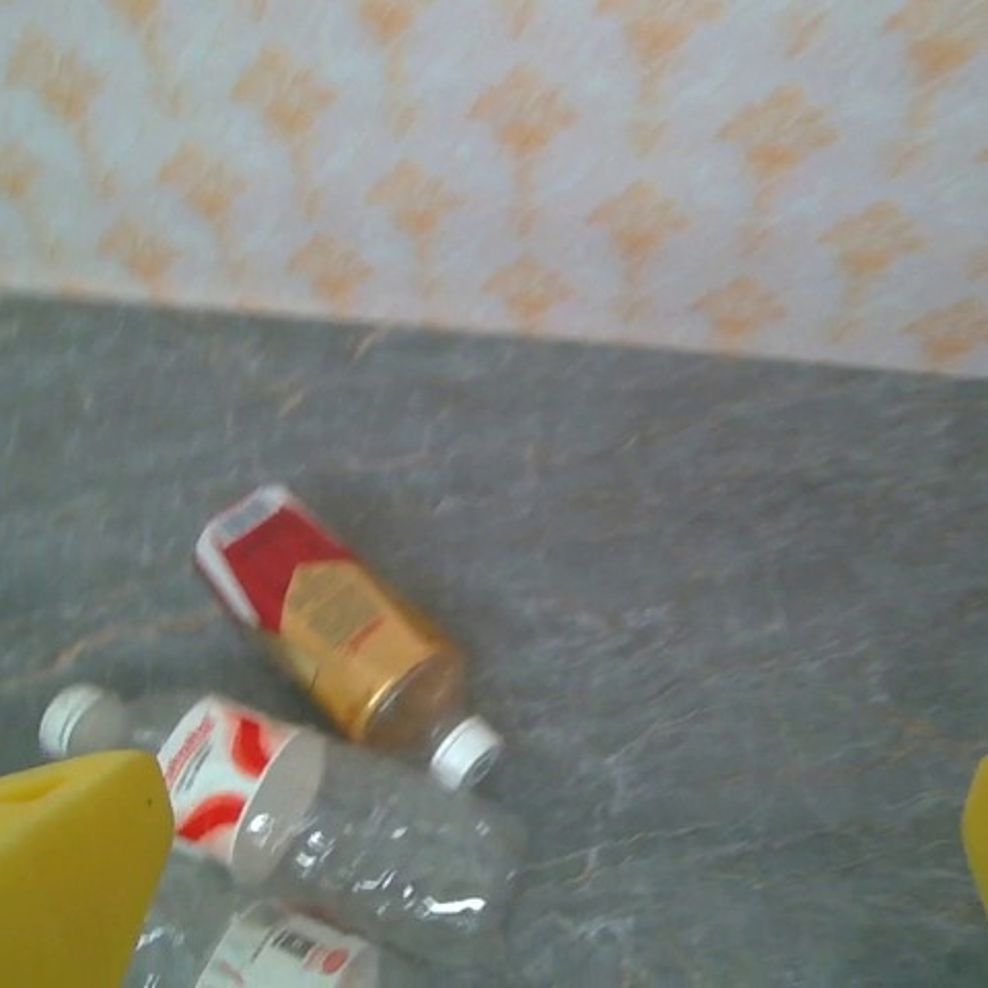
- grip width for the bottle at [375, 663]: 5.8 cm
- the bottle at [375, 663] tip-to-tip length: 18.3 cm
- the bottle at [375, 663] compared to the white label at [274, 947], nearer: the white label
